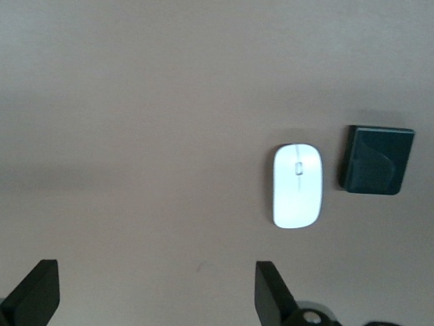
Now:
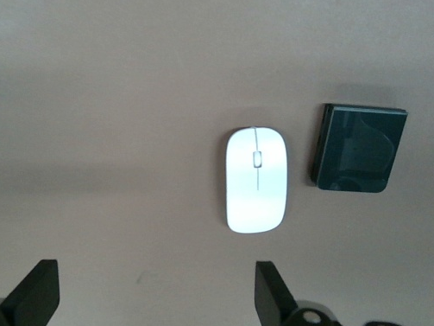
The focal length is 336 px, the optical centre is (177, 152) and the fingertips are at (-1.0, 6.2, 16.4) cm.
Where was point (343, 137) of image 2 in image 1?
[364, 151]
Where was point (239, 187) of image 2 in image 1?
[284, 191]
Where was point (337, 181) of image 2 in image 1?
[360, 186]
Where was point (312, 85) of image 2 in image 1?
[339, 110]
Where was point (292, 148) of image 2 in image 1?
[325, 160]
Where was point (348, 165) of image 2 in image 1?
[367, 173]
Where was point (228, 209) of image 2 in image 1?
[274, 209]
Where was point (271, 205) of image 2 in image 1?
[308, 205]
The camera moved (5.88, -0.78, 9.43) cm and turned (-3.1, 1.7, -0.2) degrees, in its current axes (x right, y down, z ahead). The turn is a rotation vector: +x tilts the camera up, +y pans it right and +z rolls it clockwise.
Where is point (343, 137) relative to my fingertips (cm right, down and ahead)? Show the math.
Match in image 1: (364, 151)
Lens distortion: small
Without the rotation = (364, 151) rotated by (3.1, -1.7, 0.2) degrees = (351, 134)
Parallax in x = 351 - 343 = 8 px, too small to triangulate
Depth: about 31.0 cm
Right of the camera: about 15.5 cm
Down from the camera: about -1.4 cm
From the fingertips = (right, down, depth) - fingertips = (15.5, -1.4, 31.0) - (-1.0, 6.2, 16.4) = (16.5, -7.6, 14.6) cm
If I closed now, would that point be between the fingertips? no
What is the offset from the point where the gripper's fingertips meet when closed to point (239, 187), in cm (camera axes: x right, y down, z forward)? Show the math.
Match in image 1: (284, 191)
Lens distortion: small
Without the rotation = (284, 191) rotated by (3.1, -1.7, 0.2) degrees = (273, 173)
Parallax in x = 273 - 239 = 34 px
Pixels from centre = 273 - 177 = 96 px
Depth = (focal length * move right - pixels from centre * move ahead) / parallax = (336 * 5.88 - 96 * 9.43) / 34 = (1975.68 - 905.28) / 34 = 1070.4 / 34 = 31.5 cm
Right of the camera = (x - centre x) * depth / focal length = (239 - 177) * 31.5 / 336 = 5.8 cm
Down from the camera = (y - centre y) * depth / focal length = (187 - 152) * 31.5 / 336 = 3.3 cm
From the fingertips = (right, down, depth) - fingertips = (5.8, 3.3, 31.5) - (-1.0, 6.2, 16.4) = (6.8, -2.9, 15.1) cm
If I closed now, would that point be between the fingertips? no
